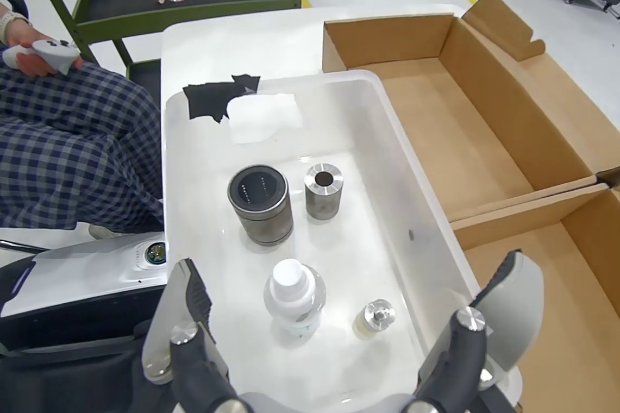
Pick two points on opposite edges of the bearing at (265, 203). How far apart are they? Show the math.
Real span ≈ 4.6 cm
Opposite edges: (238, 217), (288, 192)
Span in pixels = √((288 − 238)² + (217 − 192)²) = 56 px
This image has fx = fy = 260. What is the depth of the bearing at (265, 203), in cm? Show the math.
Depth = focal length × real span / span in pixels = 260 × 4.6 / 56 = 21.4 cm
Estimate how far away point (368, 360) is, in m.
0.237
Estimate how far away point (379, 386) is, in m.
0.228
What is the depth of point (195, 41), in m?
0.411
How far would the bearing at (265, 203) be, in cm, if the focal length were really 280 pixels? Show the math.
Depth = focal length × real span / span in pixels = 280 × 4.6 / 56 = 23.0 cm
